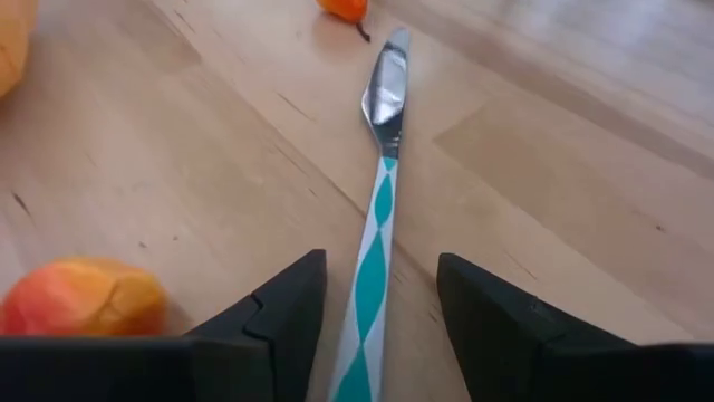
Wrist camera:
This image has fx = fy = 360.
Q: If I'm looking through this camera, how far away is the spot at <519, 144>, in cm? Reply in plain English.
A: About 15.3 cm.
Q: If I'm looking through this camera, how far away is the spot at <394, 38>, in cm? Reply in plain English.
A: I'd say 19.6 cm.
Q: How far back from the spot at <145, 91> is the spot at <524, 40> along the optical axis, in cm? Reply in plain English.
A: It's 4.9 cm farther away.
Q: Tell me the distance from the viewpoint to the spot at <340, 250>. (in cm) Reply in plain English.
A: Its depth is about 11.7 cm.
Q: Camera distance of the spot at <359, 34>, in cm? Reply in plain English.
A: 19.7 cm from the camera.
